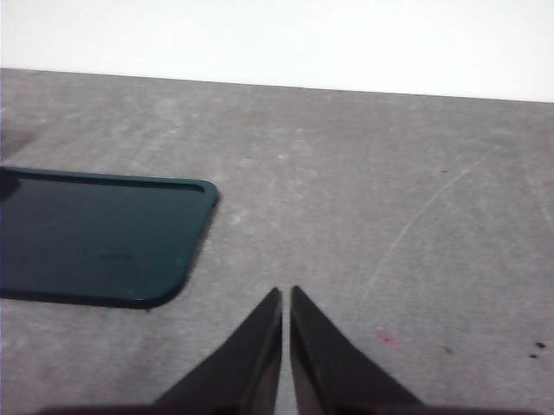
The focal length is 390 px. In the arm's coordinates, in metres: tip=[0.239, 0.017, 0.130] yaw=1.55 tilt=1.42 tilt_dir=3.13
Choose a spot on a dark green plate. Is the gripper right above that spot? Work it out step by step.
Dark green plate: pixel (96, 234)
Going straight down, the gripper lands: below the picture
Offset right in the picture ≈ -0.157 m
Offset up in the picture ≈ 0.176 m
Picture right, in the arm's axes = (cos(yaw), sin(yaw)) = (cos(1.55), sin(1.55)) = (0.021, 1.000)
Picture up, in the arm's axes = (-sin(yaw), cos(yaw)) = (-1.000, 0.021)
Move = offset right × picture right + offset up × picture up = -0.157 × (0.021, 1.000) + 0.176 × (-1.000, 0.021) = (-0.179, -0.153) m
New position = tip + move = (0.239, 0.017) + (-0.179, -0.153) = (0.060, -0.136) m
Distance to move = √((-0.179)² + (-0.153)²) = 0.235 m
Lined up (within 0.02 m)? 0.235 ≥ 0.02, so no
